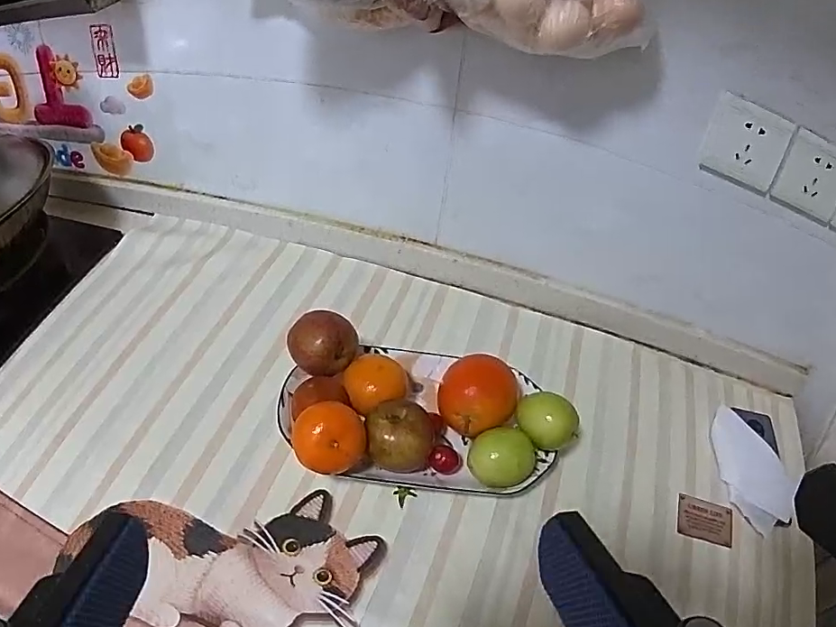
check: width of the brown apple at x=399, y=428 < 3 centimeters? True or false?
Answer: false
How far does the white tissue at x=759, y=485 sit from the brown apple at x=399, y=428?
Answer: around 41.1 centimeters
